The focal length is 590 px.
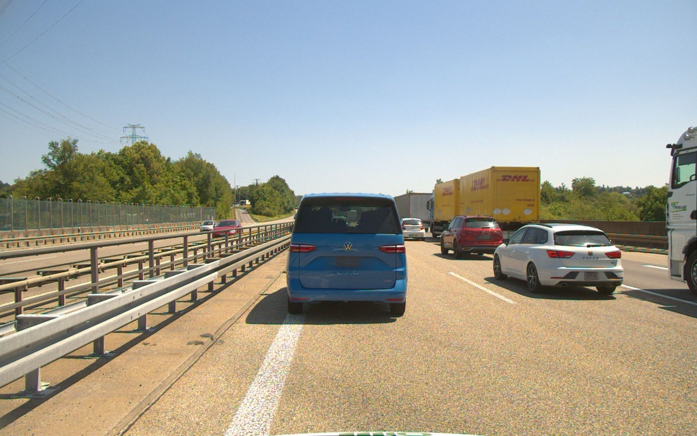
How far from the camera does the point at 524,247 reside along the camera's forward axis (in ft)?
43.7

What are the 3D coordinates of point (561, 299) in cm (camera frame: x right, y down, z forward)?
(402, 156, 1137)

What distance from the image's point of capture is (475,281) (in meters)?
14.4

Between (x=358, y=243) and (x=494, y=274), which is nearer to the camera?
(x=358, y=243)

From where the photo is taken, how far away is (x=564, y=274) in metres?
11.7

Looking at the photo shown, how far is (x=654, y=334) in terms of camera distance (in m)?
7.90

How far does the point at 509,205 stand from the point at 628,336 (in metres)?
22.7

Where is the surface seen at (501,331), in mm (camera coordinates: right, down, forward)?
(2006, 1511, 7960)

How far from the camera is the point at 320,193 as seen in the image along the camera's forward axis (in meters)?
9.10

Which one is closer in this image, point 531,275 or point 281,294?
point 281,294

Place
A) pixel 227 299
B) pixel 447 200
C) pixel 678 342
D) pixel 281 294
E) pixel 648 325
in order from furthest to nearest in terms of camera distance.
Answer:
pixel 447 200 → pixel 281 294 → pixel 227 299 → pixel 648 325 → pixel 678 342

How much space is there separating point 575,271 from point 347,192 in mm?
5290

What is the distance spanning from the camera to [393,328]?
26.7 ft

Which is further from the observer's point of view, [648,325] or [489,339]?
[648,325]

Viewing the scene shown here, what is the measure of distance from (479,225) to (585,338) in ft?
49.0

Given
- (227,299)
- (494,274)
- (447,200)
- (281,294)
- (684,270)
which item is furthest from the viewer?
(447,200)

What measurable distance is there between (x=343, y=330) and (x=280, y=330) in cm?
87

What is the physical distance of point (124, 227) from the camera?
6608cm

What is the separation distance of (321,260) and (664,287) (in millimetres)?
8828

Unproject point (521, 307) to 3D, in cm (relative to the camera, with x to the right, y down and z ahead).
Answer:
(293, 155, 1026)

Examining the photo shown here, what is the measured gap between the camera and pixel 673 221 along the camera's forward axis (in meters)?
13.3

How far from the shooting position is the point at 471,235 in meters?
22.3

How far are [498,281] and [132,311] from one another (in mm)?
10203
